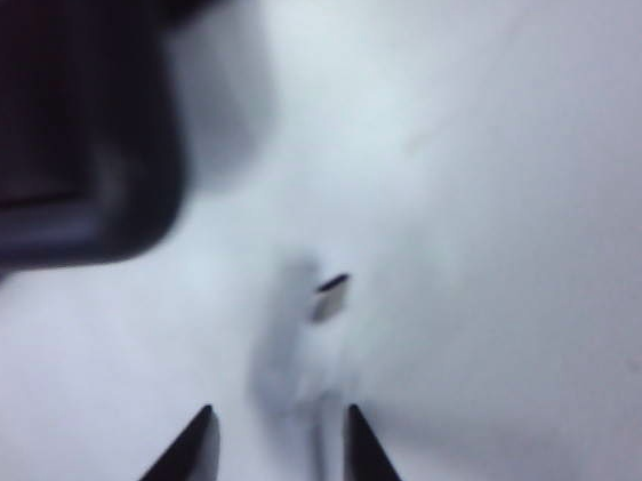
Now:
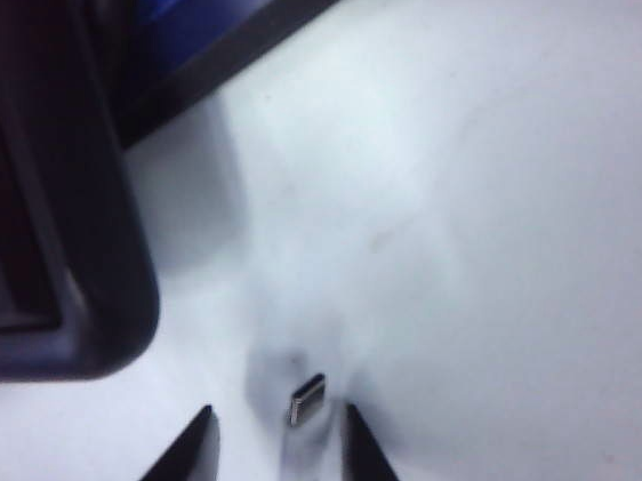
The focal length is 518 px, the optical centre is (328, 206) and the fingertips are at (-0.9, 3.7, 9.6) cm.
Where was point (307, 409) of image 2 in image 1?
[329, 307]
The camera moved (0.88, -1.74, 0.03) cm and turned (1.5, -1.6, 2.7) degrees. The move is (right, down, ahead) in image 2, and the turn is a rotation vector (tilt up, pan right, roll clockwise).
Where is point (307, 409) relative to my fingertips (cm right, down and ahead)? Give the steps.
Match in image 1: (329, 307)
Lens distortion: small
Corrected for the turn = (329, 307) rotated by (-1.5, 1.6, -2.7) degrees = (349, 321)
Disparity in y = 321 - 409 = -88 px
Pixels from centre = 321 - 206 = 115 px
Depth = (focal length · move down - pixels from centre · move ahead) / disparity = (518 · (-1.74) - 115 · 0.03) / (-88) = (-901.32 - 3.45) / (-88) = -904.77 / (-88) = 10.3 cm
Right of the camera = (x - centre x) · depth / focal length = (307 - 328) · 10.3 / 518 = -0.4 cm
Down from the camera = (y - centre y) · depth / focal length = (409 - 206) · 10.3 / 518 = 4.0 cm
From the fingertips = (right, down, depth) - fingertips = (-0.4, 4.0, 10.3) - (-0.9, 3.7, 9.6) = (0.5, 0.3, 0.7) cm
Would the fingertips close on that exact spot? yes
